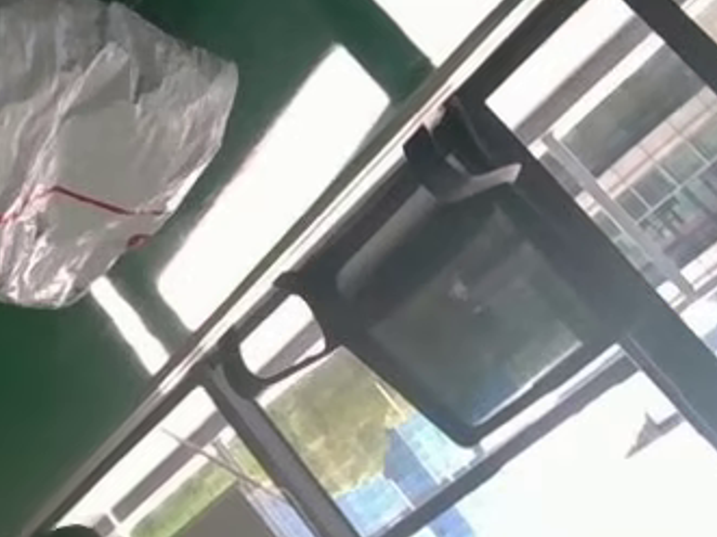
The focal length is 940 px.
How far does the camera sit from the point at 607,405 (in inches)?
63.75

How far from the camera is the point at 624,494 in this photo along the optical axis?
160.5 centimetres

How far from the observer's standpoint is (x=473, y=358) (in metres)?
1.22

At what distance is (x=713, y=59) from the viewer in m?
1.55

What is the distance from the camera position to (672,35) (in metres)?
1.57

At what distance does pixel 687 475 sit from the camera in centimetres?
156.0
